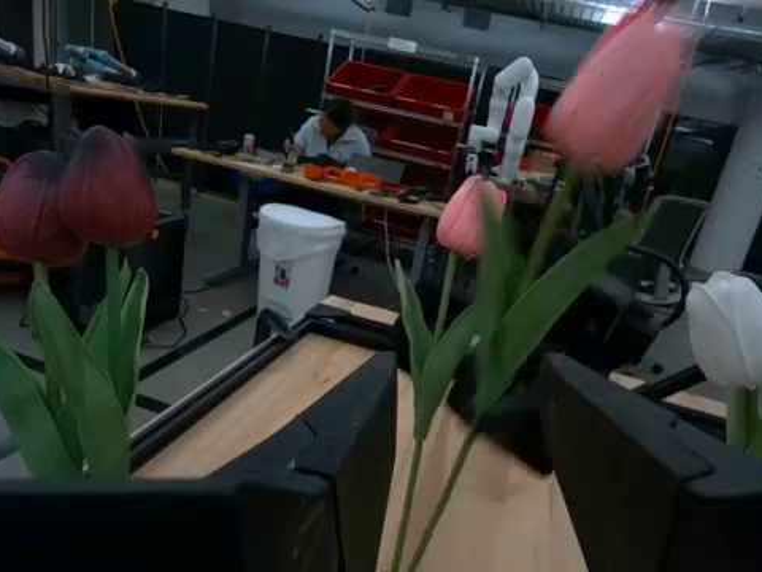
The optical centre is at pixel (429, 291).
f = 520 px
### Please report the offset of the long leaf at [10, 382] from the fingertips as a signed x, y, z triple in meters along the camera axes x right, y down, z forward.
(-0.177, 0.017, 0.093)

